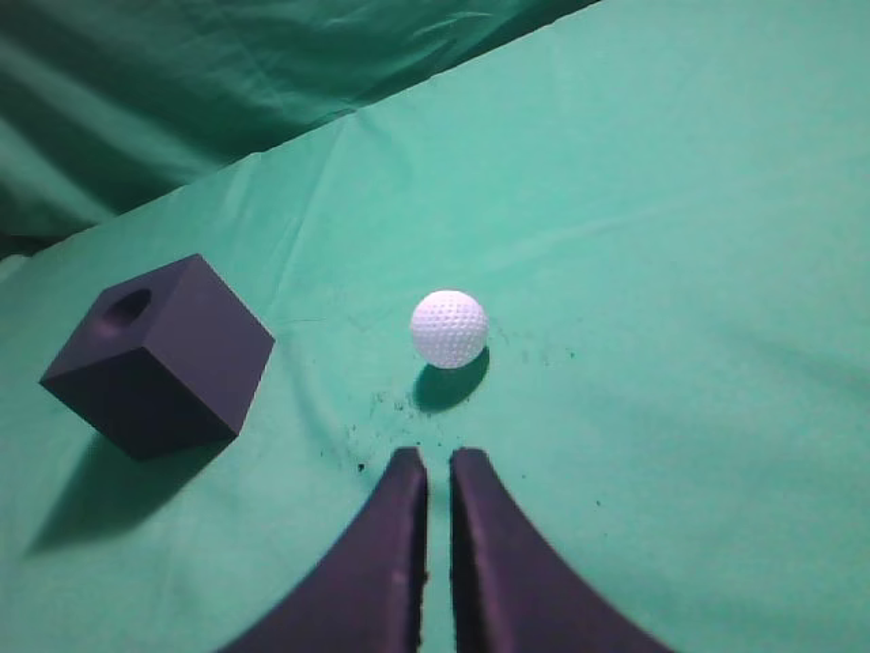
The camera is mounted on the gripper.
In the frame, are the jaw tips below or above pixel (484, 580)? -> Above
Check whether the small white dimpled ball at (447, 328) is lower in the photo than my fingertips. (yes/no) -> No
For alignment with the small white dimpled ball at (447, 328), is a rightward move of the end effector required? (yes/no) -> Yes
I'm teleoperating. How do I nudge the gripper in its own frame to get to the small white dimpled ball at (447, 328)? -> Right by 10 millimetres, down by 63 millimetres, forward by 170 millimetres
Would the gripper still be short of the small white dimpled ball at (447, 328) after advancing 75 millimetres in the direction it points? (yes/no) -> Yes
